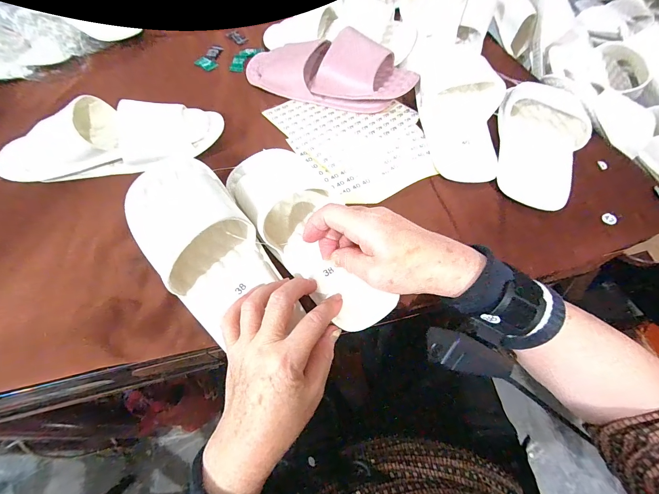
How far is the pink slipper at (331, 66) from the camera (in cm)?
43.6
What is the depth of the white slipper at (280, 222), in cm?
30.8
